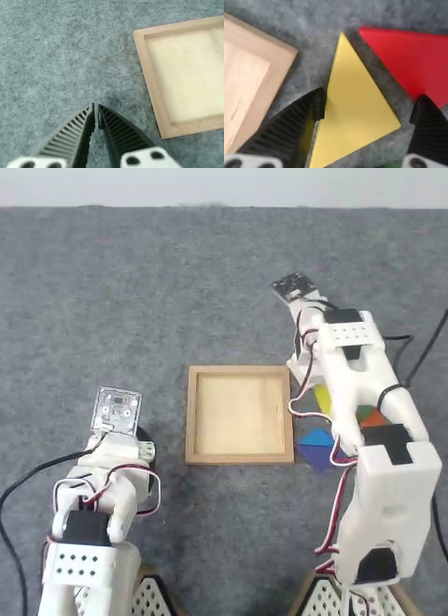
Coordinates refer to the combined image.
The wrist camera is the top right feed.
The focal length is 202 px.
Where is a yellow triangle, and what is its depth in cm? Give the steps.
Location: (346, 85)
Edge pixels: (326, 101), (397, 117)
Size in pixels = √((397 - 326)² + (117 - 101)²) = 73 px
Actual size ≈ 4.3 cm
Depth = focal length · actual size / size in pixels = 202 · 4.3 / 73 = 11.9 cm
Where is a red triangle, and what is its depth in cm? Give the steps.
Location: (418, 63)
Edge pixels: (413, 100), (419, 32)
Size in pixels = √((419 - 413)² + (100 - 32)²) = 68 px
Actual size ≈ 3.9 cm
Depth = focal length · actual size / size in pixels = 202 · 3.9 / 68 = 11.6 cm
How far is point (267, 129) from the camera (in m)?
0.088
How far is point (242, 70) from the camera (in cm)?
11.4
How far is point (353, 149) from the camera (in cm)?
12.7
